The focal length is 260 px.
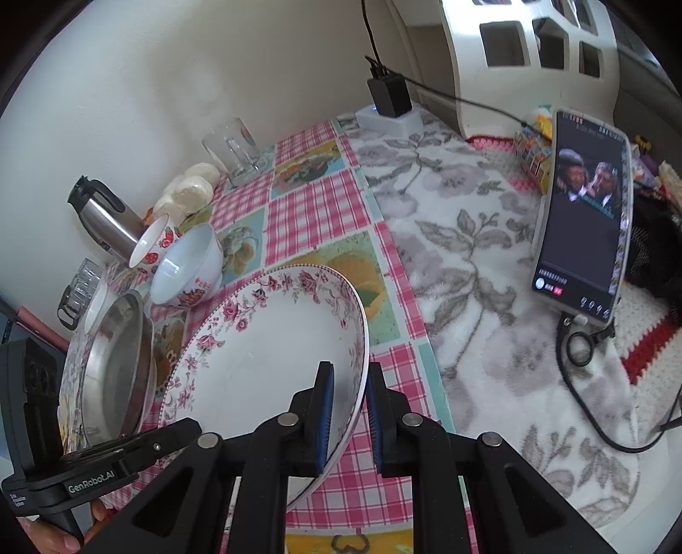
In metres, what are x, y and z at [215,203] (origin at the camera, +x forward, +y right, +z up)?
(0.435, -0.250, 0.186)

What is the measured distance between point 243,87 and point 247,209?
1.105ft

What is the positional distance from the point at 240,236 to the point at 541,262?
1.135 ft

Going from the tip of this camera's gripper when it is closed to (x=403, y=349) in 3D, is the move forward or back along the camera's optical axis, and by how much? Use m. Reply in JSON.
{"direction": "forward", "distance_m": 0.054}

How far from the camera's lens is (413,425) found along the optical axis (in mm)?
74

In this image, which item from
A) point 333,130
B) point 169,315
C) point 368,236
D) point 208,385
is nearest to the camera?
point 208,385

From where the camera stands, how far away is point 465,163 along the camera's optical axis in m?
0.259

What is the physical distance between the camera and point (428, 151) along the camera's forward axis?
0.961 ft

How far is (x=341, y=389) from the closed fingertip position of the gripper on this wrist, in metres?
0.012

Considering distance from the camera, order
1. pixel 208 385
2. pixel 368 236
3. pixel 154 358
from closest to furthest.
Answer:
pixel 208 385
pixel 368 236
pixel 154 358

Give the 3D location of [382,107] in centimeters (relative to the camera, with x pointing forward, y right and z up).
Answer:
(31.1, 5.4, 29.0)

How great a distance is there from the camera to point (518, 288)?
170 millimetres

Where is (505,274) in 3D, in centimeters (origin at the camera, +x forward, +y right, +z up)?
(17.8, 12.5, 2.1)

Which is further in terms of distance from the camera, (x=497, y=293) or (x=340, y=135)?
(x=340, y=135)

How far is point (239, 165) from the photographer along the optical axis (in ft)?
1.313

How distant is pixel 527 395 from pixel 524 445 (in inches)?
1.34

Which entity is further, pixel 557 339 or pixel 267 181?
pixel 267 181

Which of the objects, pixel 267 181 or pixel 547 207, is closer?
pixel 547 207

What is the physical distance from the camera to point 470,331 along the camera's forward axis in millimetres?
171

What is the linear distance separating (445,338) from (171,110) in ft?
2.309

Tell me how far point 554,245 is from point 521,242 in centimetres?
5.0

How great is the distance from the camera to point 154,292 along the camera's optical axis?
26.5 centimetres

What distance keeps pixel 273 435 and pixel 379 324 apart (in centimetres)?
14.0

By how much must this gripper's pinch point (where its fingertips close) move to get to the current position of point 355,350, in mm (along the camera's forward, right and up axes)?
(9, 4, 10)

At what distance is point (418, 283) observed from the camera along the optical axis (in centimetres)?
20.5

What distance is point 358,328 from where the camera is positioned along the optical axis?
0.452 ft

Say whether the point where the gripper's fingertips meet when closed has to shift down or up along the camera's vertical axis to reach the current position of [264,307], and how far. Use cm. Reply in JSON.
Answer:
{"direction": "up", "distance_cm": 3.1}
